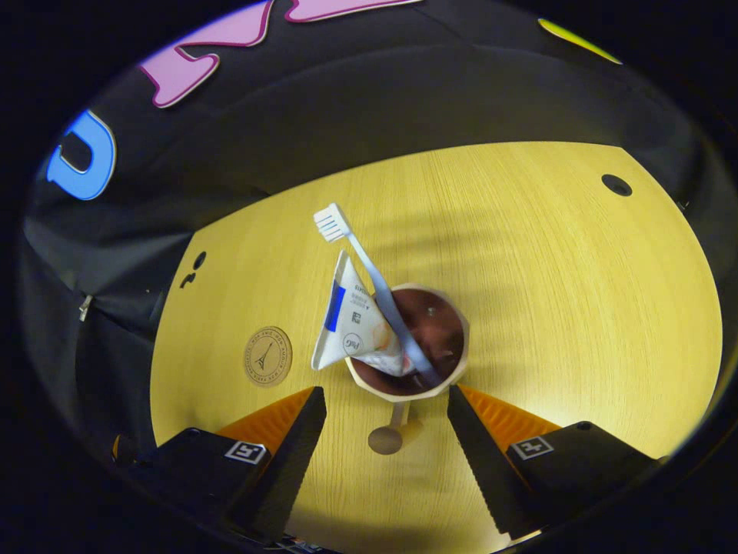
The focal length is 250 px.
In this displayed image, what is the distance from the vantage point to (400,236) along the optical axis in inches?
11.58

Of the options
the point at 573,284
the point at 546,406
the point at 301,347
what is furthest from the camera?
the point at 301,347

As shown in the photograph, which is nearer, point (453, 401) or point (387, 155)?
point (453, 401)

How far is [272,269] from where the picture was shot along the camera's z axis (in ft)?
1.149

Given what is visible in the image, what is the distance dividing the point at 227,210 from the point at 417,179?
403 mm

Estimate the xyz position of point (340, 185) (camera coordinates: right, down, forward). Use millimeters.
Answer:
(-48, -172, 382)

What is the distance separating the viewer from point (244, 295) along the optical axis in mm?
350

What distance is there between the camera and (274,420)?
0.307 feet

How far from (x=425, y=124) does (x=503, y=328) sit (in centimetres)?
31.5

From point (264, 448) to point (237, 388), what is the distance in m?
0.277

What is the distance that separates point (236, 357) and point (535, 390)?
371 millimetres

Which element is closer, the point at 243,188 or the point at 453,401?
the point at 453,401

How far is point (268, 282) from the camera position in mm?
342

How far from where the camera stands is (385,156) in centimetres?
35.1

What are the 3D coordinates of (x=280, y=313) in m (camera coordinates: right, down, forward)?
(-0.118, 0.054, 0.306)

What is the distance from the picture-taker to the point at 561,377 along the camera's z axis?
0.152 m

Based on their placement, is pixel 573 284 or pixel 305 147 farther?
pixel 305 147

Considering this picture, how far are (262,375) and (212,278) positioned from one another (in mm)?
256

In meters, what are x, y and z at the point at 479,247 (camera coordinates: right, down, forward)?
(0.120, -0.038, 0.247)

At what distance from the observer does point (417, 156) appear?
1.157 ft

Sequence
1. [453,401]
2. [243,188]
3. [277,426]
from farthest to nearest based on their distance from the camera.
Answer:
[243,188]
[453,401]
[277,426]

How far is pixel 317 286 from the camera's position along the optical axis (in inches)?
11.94

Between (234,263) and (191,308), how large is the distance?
0.150 meters
